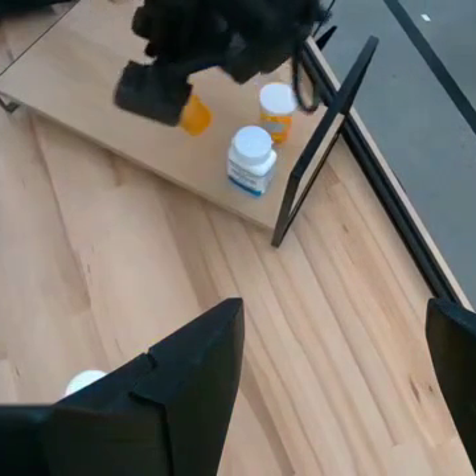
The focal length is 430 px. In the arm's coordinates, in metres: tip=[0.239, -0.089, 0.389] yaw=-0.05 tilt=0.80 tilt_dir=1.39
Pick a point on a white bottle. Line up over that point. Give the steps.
White bottle: pixel (251, 163)
Going straight down, the gripper lands at: (261, 407)
Offset right in the picture ≈ -0.025 m
Offset up in the picture ≈ 0.235 m
Picture right, in the arm's axes = (cos(yaw), sin(yaw)) = (cos(-0.05), sin(-0.05)) = (0.999, -0.050)
Picture up, in the arm's axes = (-sin(yaw), cos(yaw)) = (0.050, 0.999)
Move = offset right × picture right + offset up × picture up = -0.025 × (0.999, -0.050) + 0.235 × (0.050, 0.999) = (-0.013, 0.236) m
New position = tip + move = (0.239, -0.089) + (-0.013, 0.236) = (0.226, 0.147) m
Length of the move = √((-0.013)² + 0.236²) = 0.236 m
Lined up to begin with (within 0.02 m)? 0.236 ≥ 0.02, so no
